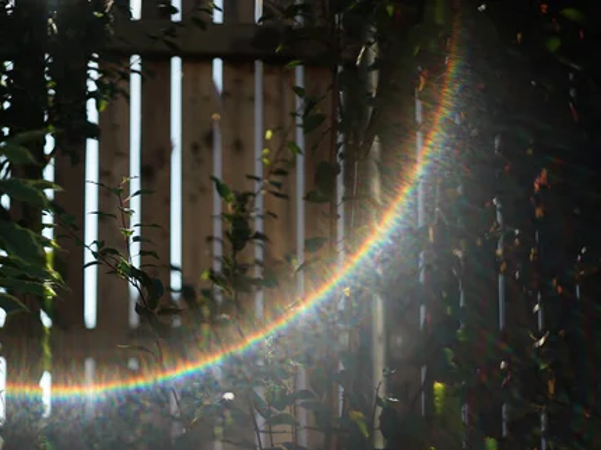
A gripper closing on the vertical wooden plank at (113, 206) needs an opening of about 8 cm.
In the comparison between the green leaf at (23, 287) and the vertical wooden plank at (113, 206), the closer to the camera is the green leaf.
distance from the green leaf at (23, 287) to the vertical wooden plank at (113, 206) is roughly 169 cm
